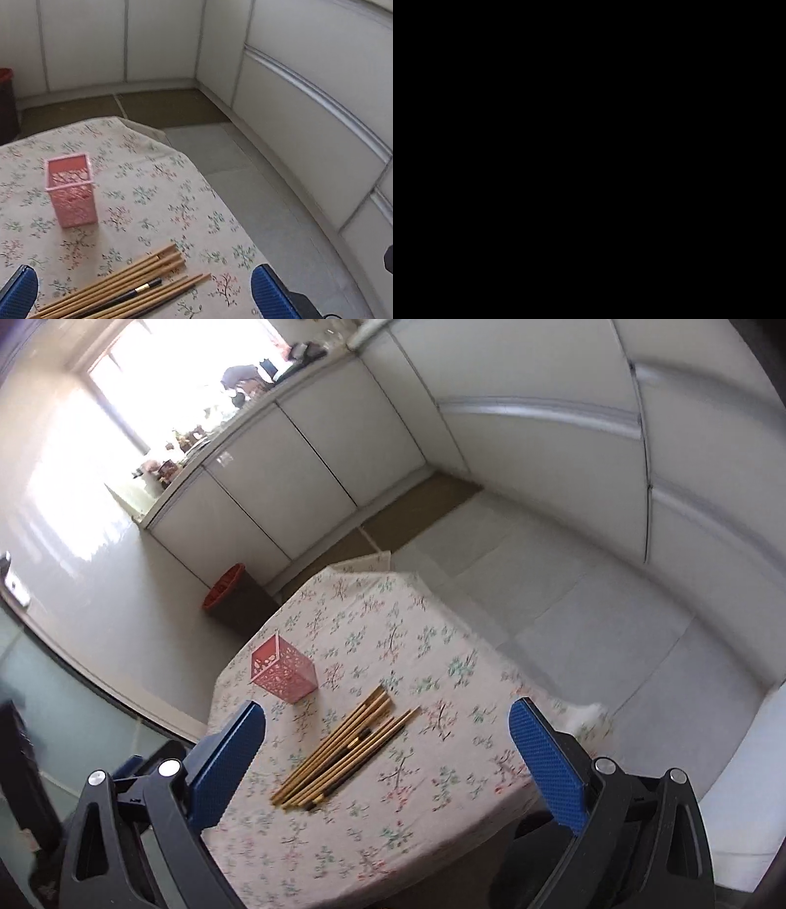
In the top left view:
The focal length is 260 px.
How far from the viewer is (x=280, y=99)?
901 mm

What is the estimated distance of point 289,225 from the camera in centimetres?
85.9

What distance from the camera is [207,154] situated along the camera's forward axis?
42.79 inches

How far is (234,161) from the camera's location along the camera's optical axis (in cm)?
107.7

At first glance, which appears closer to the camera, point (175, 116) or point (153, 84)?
point (175, 116)

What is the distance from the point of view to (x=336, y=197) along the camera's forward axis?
2.410ft

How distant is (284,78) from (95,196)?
738mm

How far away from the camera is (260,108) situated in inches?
39.77

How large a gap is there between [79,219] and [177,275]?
175 mm

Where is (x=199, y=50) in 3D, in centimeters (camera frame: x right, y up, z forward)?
(3.6, 58.5, 133.2)

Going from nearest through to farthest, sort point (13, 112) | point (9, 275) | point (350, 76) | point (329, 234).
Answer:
point (9, 275)
point (350, 76)
point (329, 234)
point (13, 112)

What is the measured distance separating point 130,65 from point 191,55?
13.24 inches

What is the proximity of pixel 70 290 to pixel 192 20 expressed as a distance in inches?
51.54

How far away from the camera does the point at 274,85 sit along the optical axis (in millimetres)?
916

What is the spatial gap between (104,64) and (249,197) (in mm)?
910

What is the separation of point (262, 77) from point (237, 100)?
0.634ft

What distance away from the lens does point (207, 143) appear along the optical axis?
1.14 metres

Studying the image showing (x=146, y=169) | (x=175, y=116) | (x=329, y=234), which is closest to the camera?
(x=146, y=169)

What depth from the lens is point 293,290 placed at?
25.99 inches

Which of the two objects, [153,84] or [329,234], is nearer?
[329,234]

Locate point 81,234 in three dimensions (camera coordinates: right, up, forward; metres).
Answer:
(-0.187, -0.123, 0.388)

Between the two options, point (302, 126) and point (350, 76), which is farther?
point (302, 126)

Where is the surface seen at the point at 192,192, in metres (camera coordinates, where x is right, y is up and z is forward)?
(-0.007, -0.065, 0.516)
